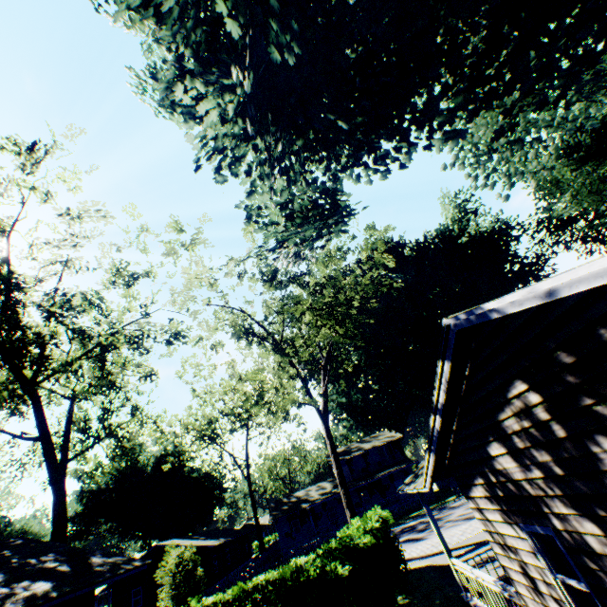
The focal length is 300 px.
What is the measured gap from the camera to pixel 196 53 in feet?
16.1

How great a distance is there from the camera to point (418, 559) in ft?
55.4

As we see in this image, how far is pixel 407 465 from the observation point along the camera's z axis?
1526 inches

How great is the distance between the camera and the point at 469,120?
6.09 m

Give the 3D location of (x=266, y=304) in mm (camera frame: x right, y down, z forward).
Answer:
(-2654, 103, 22062)

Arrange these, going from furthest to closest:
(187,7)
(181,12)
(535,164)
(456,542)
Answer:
(456,542)
(535,164)
(187,7)
(181,12)

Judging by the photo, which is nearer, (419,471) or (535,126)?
(535,126)

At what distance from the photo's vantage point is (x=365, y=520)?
1330 centimetres

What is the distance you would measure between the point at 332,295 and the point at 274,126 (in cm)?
1943

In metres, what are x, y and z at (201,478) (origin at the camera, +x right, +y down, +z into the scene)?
(-17.19, 29.49, 51.16)

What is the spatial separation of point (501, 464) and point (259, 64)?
891 centimetres

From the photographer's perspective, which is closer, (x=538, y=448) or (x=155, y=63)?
(x=538, y=448)

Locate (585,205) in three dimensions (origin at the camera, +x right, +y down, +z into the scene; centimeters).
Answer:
(2180, -759, 2345)

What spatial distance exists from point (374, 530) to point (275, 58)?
49.1 ft

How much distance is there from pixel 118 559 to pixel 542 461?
10262 mm

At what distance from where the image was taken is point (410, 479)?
39.2 feet

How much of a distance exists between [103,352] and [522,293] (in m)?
20.0

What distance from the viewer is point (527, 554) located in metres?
5.84

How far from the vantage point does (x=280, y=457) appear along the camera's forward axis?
247ft

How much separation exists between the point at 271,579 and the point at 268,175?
19.1m

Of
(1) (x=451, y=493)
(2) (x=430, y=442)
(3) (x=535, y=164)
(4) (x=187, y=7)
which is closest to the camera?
(4) (x=187, y=7)

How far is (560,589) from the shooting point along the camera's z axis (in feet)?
17.2

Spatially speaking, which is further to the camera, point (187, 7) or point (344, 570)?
point (344, 570)
